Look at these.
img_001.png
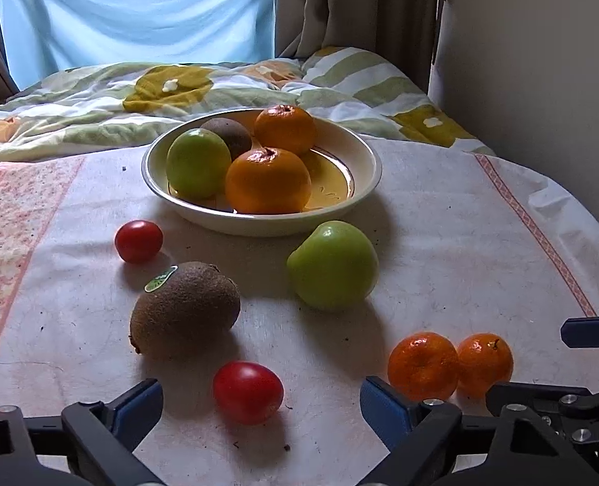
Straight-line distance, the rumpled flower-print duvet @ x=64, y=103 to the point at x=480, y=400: 123.4 cm.
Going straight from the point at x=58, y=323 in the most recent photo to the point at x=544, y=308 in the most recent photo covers 35.8 cm.
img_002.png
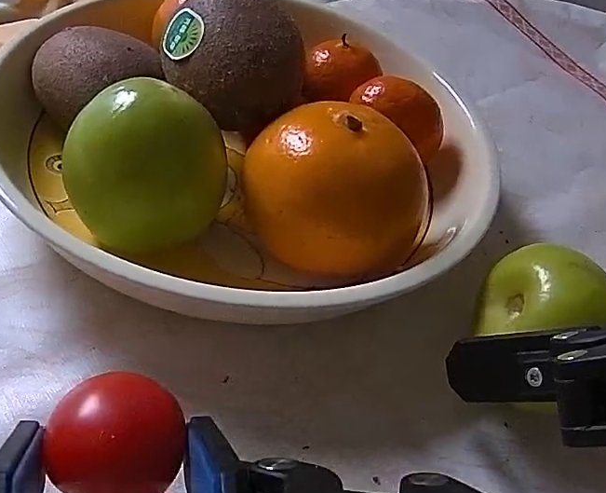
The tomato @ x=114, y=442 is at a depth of 12.9 cm.
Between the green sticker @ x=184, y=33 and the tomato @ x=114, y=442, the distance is 15.3 cm.
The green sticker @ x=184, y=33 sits 23.2 cm from the camera.
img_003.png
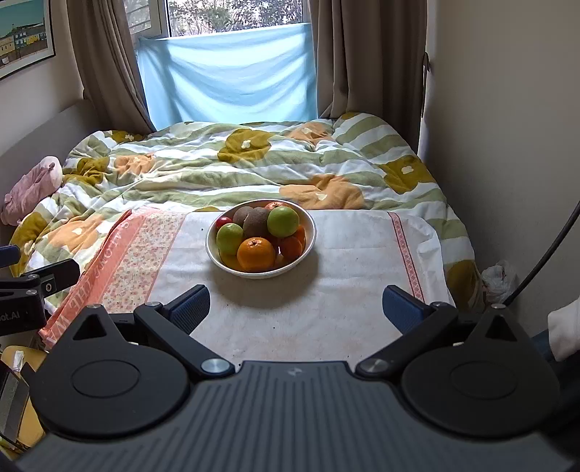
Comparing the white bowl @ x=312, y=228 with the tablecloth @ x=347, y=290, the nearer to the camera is the tablecloth.
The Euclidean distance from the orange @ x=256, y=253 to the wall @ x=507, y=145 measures 90.0 cm.
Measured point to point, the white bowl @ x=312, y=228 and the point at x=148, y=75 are 171.8 cm apart.
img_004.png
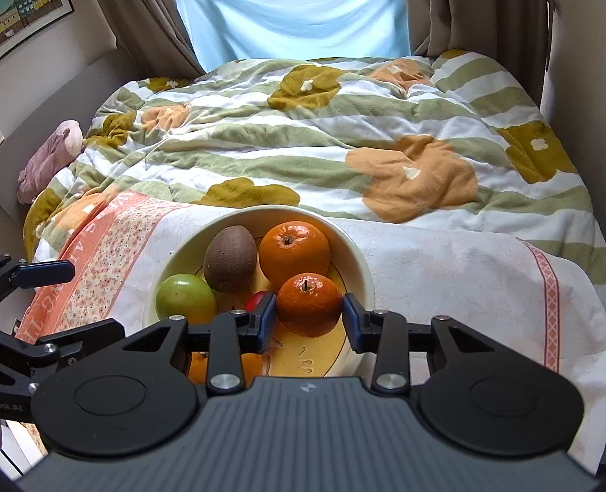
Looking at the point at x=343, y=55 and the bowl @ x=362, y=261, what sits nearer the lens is the bowl @ x=362, y=261.
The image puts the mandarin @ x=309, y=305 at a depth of 12.7 cm.
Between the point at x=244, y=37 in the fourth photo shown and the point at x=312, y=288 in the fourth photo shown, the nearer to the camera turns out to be the point at x=312, y=288 in the fourth photo shown.
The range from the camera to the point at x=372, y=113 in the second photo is 23.0 cm.
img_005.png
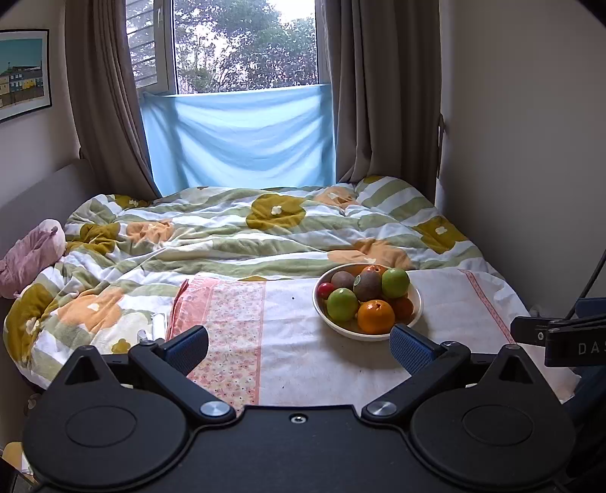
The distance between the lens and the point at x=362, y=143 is 131.3 cm.
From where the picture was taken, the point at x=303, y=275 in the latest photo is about 89.9 cm away.
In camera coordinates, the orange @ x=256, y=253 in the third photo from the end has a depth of 42.4 cm.
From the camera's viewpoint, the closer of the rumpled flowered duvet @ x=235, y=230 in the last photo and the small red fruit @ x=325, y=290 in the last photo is the small red fruit.
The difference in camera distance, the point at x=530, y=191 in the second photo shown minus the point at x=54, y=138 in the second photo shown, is 5.4 cm.
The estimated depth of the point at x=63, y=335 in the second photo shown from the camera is 20.8 cm.
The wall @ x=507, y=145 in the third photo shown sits 68.9 cm from the camera.
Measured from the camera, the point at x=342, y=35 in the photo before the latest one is 110.4 cm away.
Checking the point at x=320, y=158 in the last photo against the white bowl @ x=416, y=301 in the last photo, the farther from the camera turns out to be the point at x=320, y=158 in the last photo.
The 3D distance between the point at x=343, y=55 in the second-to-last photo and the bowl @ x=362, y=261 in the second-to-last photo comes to 131.0 cm.
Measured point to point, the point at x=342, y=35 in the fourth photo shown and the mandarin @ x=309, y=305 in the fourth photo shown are 139.1 cm apart.
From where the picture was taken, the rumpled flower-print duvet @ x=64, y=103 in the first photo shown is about 95.0 cm away.
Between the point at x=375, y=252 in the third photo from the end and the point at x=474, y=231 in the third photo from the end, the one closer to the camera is the point at x=375, y=252 in the third photo from the end.
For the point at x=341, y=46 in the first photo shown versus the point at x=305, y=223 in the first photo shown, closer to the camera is the point at x=305, y=223 in the first photo shown.
